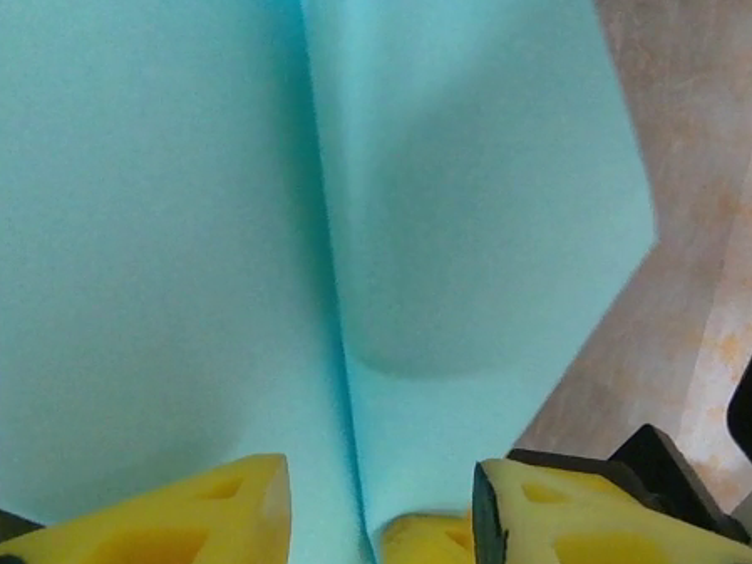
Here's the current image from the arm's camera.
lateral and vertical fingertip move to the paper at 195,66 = 1 inch left, 2 inches up
